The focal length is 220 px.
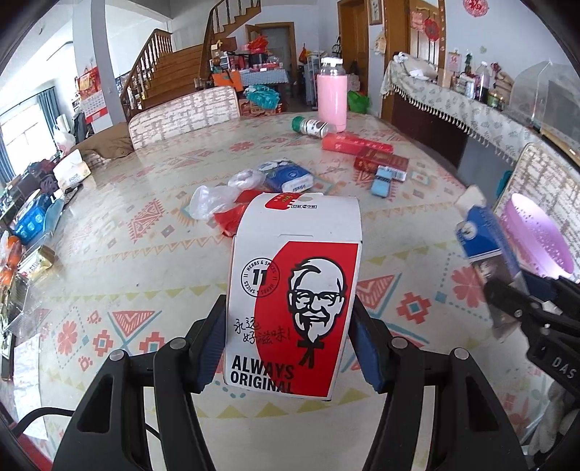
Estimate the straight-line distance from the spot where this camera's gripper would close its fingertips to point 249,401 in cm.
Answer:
9.3

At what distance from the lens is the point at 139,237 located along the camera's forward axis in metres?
0.276

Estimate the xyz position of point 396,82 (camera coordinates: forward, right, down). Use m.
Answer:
(1.190, 0.786, -1.167)

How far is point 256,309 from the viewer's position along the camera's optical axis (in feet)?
0.314

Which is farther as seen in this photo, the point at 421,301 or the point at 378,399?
the point at 421,301

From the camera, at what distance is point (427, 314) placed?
0.171 metres

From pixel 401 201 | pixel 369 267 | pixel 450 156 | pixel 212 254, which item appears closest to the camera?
pixel 369 267

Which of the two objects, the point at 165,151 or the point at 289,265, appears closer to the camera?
the point at 289,265

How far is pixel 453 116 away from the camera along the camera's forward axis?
2.732ft

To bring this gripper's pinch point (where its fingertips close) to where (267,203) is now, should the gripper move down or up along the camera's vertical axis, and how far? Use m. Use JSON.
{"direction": "up", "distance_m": 0.054}

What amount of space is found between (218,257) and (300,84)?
4.542 meters

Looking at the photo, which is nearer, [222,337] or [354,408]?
[222,337]

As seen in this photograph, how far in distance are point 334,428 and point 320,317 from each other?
0.354ft

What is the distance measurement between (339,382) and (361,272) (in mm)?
109

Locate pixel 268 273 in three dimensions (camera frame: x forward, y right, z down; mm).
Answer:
(97, -9, 14)

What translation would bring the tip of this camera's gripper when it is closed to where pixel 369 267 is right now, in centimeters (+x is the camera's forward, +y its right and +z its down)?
(8.5, 8.2, -0.8)

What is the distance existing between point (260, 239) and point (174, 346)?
2.33 inches

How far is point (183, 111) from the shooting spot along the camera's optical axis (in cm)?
61.4

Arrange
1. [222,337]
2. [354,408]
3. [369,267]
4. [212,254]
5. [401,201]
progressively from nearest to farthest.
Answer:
[222,337], [354,408], [369,267], [212,254], [401,201]

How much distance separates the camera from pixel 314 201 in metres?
0.113

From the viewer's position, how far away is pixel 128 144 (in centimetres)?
60.2

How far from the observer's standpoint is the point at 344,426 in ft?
0.382

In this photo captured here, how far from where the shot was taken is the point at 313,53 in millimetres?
2823

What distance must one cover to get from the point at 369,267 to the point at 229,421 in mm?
192

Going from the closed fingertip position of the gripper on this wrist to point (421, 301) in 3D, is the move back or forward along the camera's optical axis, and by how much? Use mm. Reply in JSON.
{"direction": "forward", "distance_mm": 50}

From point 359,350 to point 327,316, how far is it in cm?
2.1

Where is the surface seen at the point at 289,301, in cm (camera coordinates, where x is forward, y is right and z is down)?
(9.4, 0.0, 2.6)
